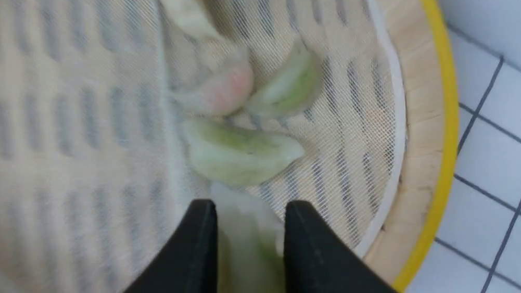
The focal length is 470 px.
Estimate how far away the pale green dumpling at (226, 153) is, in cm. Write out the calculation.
Actual size ≈ 5.2 cm
Edges: (188, 146), (287, 166)
Size in the image = √((287 - 188)² + (166 - 146)²) = 101 px
Distance = focal length × actual size / size in the image = 470 × 5.2 / 101 = 24.2 cm
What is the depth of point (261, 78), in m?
0.249
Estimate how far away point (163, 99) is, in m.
0.241
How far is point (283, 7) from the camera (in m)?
0.251
